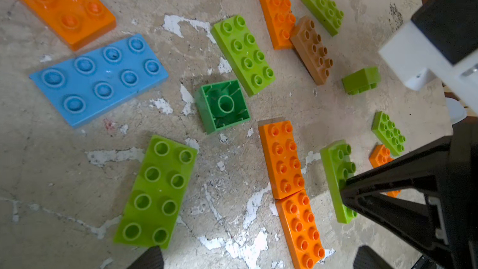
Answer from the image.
<question>If the image is rotated 180 degrees, which side of the tan-brown brick located at x=311, y=49 does the upturned dark green square end up on: right or left?</question>
<answer>Right.</answer>
<question>If you crop this photo from the top edge downward, is the upturned dark green square the last of the two to be cut away, compared with the tan-brown brick located at x=311, y=49?</question>
<answer>Yes.</answer>
<question>In a frame centered on the tan-brown brick located at x=311, y=49 with image x pointing right, is the x coordinate of the upturned dark green square negative or positive?</question>
<answer>Negative.</answer>
<question>Ranked by vertical place in the image, with rank 1 nearest the top edge, which of the tan-brown brick located at x=311, y=49 or the upturned dark green square has the lower-numbered rank?</question>
<answer>The tan-brown brick.</answer>
<question>Where would the blue plate located at x=98, y=79 land, top or bottom, once the image is given a quarter-turn counterclockwise?</question>
<answer>Bottom.</answer>
